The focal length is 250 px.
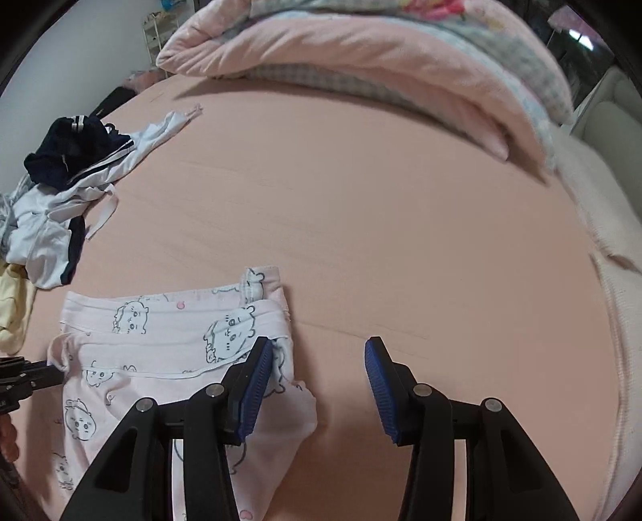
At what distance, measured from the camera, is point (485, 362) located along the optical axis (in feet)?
0.521

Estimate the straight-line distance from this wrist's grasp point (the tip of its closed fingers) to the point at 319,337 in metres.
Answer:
0.043

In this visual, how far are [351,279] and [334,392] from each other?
0.287 ft

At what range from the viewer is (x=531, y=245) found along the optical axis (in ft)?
0.728

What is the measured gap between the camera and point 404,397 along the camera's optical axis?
70mm

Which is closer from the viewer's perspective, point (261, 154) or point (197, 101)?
point (261, 154)

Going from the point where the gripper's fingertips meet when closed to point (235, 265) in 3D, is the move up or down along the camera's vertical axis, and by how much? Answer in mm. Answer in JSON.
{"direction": "up", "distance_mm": 43}

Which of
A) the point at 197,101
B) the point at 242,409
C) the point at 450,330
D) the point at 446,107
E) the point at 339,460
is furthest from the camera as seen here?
the point at 197,101

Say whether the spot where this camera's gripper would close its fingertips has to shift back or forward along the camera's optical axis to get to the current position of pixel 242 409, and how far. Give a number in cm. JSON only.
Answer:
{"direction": "back", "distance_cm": 6.3}

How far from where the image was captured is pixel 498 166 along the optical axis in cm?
30.4

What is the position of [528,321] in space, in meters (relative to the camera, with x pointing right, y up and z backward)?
(0.198, -0.047, -0.175)

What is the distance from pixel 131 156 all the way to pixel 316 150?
1.020ft

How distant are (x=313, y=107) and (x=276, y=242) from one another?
0.990ft

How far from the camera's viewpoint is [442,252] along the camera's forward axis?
21.1 centimetres

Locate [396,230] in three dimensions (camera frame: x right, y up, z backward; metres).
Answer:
(0.069, 0.039, -0.223)

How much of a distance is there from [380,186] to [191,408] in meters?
0.258

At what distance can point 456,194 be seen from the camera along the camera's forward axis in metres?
0.255

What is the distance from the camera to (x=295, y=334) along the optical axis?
0.172m

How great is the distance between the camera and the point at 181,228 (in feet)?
0.725

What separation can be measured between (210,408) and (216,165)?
0.294m

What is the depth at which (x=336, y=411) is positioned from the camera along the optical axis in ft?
0.475

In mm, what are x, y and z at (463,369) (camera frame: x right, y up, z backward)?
(107, -74, -157)

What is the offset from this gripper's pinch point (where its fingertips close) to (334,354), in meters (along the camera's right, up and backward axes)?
(0.007, -0.020, -0.036)

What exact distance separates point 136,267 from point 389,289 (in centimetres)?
23.8

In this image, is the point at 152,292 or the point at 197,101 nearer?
the point at 152,292

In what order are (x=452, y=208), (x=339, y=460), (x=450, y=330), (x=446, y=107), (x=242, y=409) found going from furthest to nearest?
1. (x=446, y=107)
2. (x=452, y=208)
3. (x=450, y=330)
4. (x=339, y=460)
5. (x=242, y=409)
